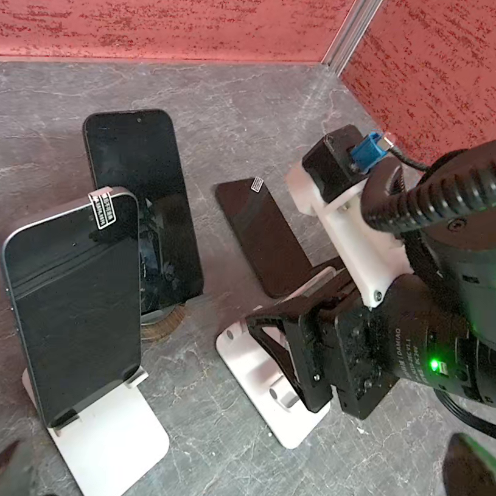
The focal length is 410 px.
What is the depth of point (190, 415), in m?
0.34
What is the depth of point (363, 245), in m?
0.23
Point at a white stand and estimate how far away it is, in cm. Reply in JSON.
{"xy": [112, 442], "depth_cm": 30.1}
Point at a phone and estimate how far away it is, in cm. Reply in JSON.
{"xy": [68, 251], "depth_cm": 20.7}
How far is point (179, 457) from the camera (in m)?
0.32
